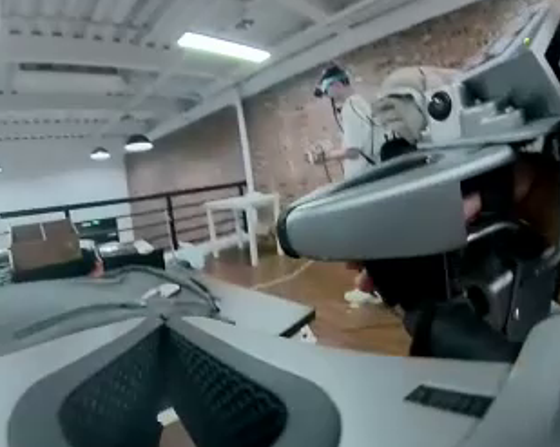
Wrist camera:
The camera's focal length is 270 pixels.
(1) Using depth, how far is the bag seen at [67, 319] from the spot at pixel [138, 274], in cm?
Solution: 26.6 centimetres
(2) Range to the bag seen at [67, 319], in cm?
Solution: 27.3 centimetres or so.
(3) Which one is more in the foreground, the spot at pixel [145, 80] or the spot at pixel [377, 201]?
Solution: The spot at pixel [377, 201] is nearer.
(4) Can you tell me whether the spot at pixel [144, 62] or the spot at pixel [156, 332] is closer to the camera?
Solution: The spot at pixel [156, 332] is nearer.
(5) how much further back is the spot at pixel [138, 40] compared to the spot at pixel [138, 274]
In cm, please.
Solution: 188.0 centimetres, approximately.
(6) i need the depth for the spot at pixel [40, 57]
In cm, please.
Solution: Depth: 163.8 centimetres.
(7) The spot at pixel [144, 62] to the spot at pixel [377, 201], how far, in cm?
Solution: My estimate is 347.3 centimetres.
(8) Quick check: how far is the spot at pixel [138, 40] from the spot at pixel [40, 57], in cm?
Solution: About 117.3 centimetres.
